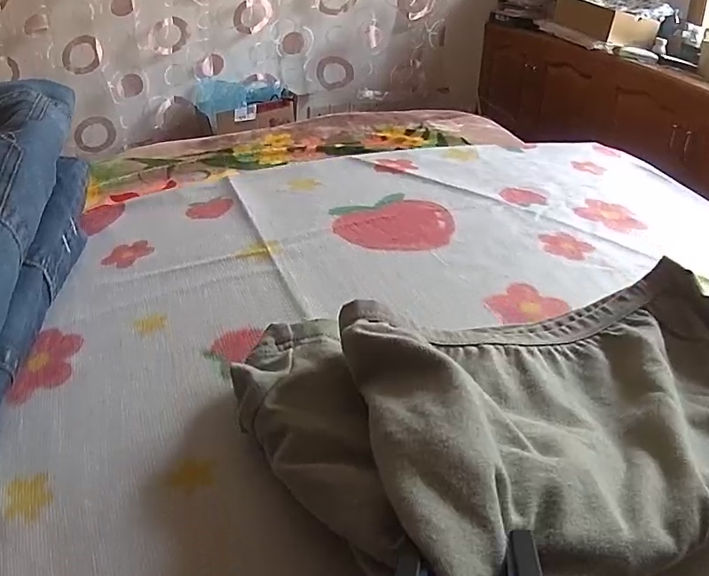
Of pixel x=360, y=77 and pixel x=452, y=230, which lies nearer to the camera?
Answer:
Going with pixel x=452, y=230.
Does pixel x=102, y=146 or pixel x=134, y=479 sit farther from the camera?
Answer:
Pixel x=102, y=146.
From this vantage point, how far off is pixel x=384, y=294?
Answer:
I'd estimate 270 millimetres.
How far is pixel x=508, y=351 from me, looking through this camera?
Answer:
173 millimetres.
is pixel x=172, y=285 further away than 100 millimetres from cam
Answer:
Yes
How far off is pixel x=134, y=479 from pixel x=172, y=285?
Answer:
approx 129 millimetres
